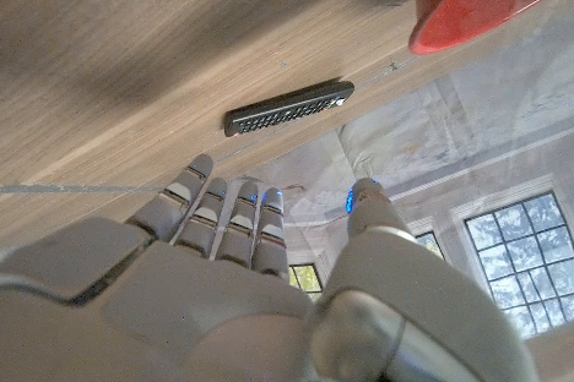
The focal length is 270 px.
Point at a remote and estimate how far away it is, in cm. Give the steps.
Pixel: (297, 104)
Edges: (225, 127), (354, 87)
Span in the image = √((354 - 225)² + (127 - 87)²) = 135 px
True span ≈ 16.9 cm
Distance from the camera = focal length · true span / span in the image = 270 · 16.9 / 135 = 33.8 cm
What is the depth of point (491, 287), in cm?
60.3
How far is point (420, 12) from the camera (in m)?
0.159
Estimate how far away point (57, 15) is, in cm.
12.1
